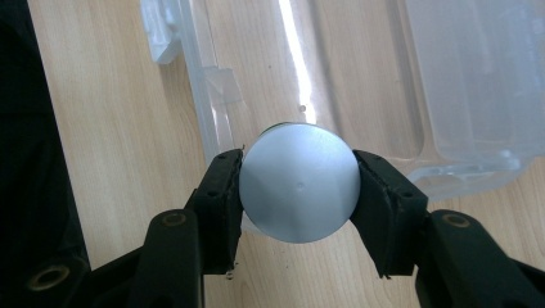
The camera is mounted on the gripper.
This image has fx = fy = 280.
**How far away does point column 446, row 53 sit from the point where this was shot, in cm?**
26 cm, roughly.

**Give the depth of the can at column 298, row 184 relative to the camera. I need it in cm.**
Around 9 cm.

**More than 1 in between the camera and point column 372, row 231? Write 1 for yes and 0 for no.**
1

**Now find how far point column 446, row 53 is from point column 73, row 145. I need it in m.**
Best guess: 0.35 m.

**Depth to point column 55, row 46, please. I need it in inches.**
Depth: 10 in.

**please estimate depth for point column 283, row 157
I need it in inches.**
Close to 3 in.

